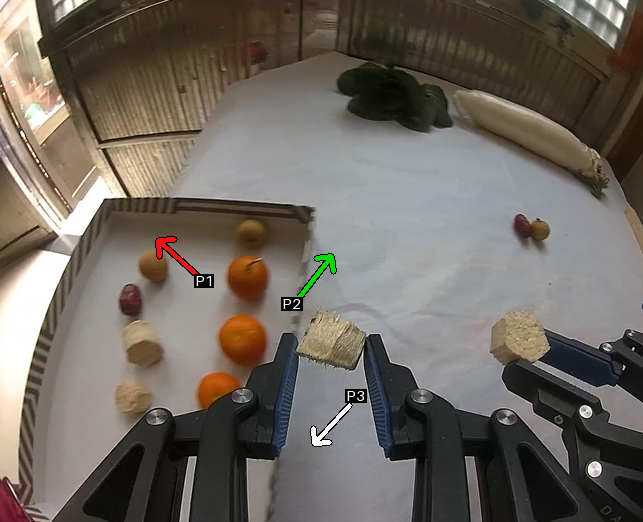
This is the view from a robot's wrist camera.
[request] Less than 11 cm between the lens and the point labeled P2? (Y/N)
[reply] N
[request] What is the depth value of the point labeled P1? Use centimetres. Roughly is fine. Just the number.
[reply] 24
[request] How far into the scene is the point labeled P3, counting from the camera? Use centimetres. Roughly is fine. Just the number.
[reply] 16
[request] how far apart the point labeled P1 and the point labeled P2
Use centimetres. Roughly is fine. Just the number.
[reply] 16
